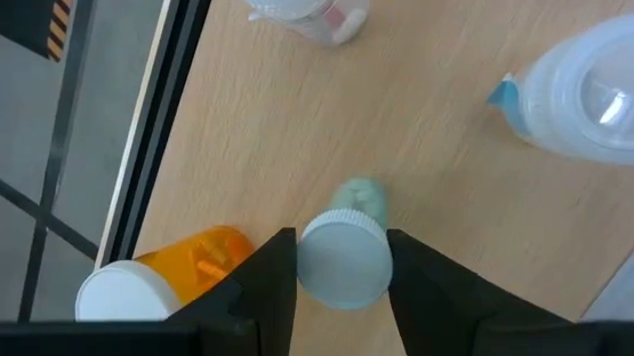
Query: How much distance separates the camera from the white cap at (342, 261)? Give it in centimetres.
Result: The camera is separated from the white cap at (342, 261) by 9.7 cm.
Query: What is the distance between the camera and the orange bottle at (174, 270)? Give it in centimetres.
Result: From the lens, the orange bottle at (174, 270) is about 13.4 cm away.
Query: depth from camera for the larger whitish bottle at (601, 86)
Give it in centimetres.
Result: The range from the camera to the larger whitish bottle at (601, 86) is 7.9 cm.
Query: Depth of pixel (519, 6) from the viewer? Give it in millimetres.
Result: Pixel (519, 6) lies at roughly 133 mm from the camera.
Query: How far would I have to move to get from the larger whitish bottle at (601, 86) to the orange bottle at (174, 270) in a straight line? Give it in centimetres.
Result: The straight-line distance between the larger whitish bottle at (601, 86) and the orange bottle at (174, 270) is 13.6 cm.
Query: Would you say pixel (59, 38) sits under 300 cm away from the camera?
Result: yes
